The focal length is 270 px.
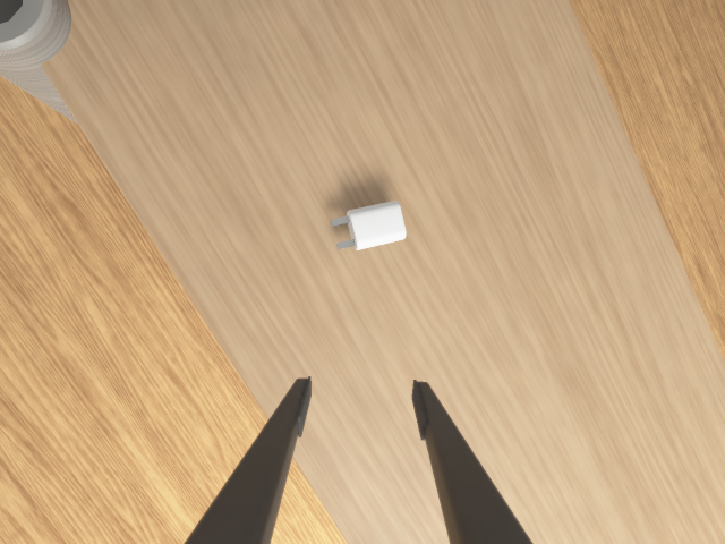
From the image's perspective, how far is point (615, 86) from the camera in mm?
1242

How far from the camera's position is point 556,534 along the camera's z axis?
0.31 metres

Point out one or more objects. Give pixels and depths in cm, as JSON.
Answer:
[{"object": "plug", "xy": [373, 226], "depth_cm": 24.7}]

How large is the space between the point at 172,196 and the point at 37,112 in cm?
110.5

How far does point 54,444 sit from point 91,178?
0.84m

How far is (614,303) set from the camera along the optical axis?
1.076ft

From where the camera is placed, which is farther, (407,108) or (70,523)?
(70,523)

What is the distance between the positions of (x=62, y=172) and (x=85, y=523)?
1.10 meters

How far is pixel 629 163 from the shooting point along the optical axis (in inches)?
13.03

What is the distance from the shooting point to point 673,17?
130.3 centimetres

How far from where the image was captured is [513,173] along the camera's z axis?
30.1cm

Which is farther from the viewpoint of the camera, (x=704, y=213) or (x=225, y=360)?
(x=704, y=213)

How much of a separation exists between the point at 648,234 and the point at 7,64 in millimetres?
651

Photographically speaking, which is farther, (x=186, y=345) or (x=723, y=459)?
(x=186, y=345)

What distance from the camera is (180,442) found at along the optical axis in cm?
91.5

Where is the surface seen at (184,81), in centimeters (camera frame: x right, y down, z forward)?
(-15.6, -16.7, 24.0)

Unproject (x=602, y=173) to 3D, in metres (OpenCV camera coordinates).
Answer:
(0.283, -0.116, 0.324)

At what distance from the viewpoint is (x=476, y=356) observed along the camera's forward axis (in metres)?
0.29
